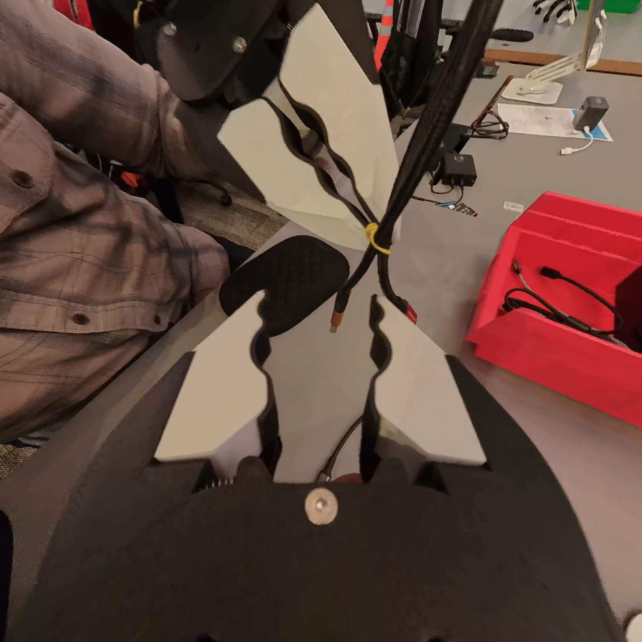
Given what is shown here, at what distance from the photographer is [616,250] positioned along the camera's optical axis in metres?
0.33

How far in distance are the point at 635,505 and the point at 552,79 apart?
1.20 meters

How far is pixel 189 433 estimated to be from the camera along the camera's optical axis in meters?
0.07

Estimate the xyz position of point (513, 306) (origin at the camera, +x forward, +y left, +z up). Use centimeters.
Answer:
(33.5, -23.9, 1.8)

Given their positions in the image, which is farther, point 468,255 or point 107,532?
point 468,255

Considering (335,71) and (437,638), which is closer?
(437,638)

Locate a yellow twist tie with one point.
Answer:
(370, 235)

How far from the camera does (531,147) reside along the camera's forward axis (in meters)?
0.72

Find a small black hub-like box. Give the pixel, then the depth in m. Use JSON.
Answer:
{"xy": [455, 170], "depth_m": 0.614}

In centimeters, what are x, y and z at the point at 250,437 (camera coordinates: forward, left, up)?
(6.8, 1.8, -2.9)

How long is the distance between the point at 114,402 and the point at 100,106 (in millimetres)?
315

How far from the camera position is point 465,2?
9.890 feet

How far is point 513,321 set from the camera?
0.24 m

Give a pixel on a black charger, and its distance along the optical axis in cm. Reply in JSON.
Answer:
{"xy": [590, 111], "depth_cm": 72.1}

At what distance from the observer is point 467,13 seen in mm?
61

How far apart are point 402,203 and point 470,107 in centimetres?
113.6

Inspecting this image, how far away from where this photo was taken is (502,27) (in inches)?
98.09

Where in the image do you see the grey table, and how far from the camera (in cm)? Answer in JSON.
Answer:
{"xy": [434, 278], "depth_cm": 39.2}

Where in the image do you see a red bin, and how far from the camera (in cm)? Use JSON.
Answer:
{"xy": [556, 312], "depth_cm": 29.7}

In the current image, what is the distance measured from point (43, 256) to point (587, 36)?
1.28 m

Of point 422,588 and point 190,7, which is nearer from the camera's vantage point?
point 422,588

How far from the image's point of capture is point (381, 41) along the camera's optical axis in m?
2.58
